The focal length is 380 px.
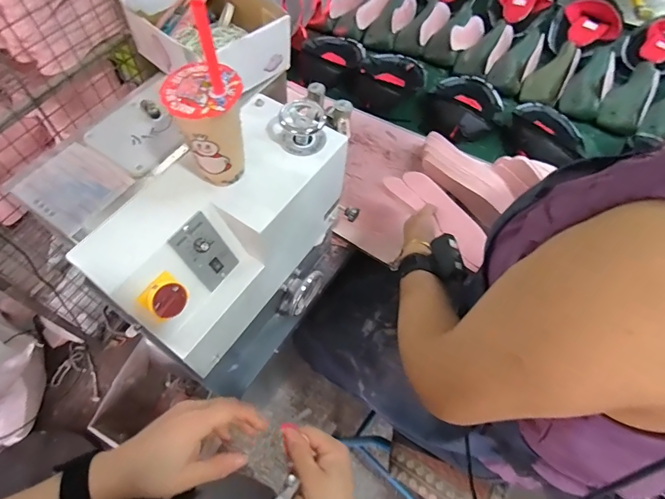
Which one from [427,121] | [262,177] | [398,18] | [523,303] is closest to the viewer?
[523,303]

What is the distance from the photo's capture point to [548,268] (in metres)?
0.313

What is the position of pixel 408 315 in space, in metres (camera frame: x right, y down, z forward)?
(0.100, 0.088, 0.526)

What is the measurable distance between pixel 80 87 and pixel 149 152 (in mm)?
388

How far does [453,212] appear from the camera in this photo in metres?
0.749

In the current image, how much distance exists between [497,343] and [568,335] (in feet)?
0.212

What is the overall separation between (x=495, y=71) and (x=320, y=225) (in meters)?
0.788

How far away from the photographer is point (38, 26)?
2.112 ft

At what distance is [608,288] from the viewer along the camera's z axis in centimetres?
27.2

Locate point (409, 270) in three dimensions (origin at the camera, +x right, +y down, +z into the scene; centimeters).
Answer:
(11.2, 3.2, 58.7)

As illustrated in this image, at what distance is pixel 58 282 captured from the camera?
1044 millimetres

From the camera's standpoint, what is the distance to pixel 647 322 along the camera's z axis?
9.90 inches

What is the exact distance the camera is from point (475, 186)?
838 mm

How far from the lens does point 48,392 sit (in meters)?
1.243

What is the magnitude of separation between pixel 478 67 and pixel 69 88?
1.030 meters

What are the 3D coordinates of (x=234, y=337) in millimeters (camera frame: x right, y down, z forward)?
(-159, 143, 609)

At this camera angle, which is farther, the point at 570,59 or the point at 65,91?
the point at 570,59

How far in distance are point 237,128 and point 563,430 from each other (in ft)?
1.530

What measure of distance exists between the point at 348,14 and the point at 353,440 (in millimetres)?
1266

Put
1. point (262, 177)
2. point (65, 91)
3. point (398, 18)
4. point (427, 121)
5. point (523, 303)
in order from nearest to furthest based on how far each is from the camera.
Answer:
point (523, 303) < point (262, 177) < point (65, 91) < point (427, 121) < point (398, 18)

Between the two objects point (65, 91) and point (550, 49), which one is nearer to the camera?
point (65, 91)

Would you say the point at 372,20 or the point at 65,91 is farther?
the point at 372,20

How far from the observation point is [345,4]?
1.222 m
